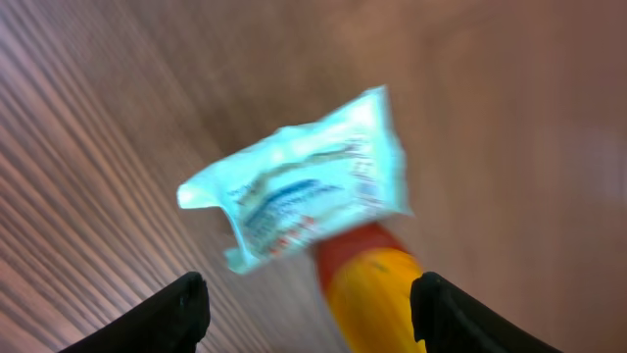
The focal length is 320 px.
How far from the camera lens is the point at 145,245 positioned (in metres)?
0.20

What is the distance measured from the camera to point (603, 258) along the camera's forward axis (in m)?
0.34

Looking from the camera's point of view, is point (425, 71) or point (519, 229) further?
point (519, 229)

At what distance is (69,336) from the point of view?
0.20 meters

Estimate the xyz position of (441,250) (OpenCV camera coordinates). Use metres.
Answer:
(0.106, 0.061, 0.265)

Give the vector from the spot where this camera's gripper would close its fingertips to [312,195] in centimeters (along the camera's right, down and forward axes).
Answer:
(0.0, -2.4, 8.4)

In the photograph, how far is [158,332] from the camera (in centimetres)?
6.9

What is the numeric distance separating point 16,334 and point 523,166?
0.37m

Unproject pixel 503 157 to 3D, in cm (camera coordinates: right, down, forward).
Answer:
(14.8, -1.6, 24.8)

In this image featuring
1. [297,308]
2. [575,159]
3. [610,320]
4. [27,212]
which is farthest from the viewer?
[610,320]

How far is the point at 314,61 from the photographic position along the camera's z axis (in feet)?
0.60

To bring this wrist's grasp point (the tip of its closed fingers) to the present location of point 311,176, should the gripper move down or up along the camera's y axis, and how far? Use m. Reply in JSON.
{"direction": "up", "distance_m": 0.034}

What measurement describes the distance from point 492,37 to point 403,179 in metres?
0.11

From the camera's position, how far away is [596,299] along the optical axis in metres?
0.36

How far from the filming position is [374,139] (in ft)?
0.61

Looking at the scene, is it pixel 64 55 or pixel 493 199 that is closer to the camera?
pixel 64 55

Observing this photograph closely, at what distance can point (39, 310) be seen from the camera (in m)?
0.19

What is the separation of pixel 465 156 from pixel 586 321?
1.013 feet

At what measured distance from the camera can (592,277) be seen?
0.34 meters

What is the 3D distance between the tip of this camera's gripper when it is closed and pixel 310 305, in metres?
0.17

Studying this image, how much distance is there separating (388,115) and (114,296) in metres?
0.21

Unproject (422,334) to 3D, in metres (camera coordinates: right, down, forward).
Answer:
(0.032, 0.047, 0.093)

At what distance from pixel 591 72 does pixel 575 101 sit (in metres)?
0.02

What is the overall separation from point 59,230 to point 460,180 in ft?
0.88

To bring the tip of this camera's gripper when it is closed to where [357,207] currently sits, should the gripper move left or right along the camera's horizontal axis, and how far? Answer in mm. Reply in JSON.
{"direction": "right", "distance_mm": 27}

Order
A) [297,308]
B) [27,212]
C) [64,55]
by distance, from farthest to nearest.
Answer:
[297,308] > [27,212] > [64,55]
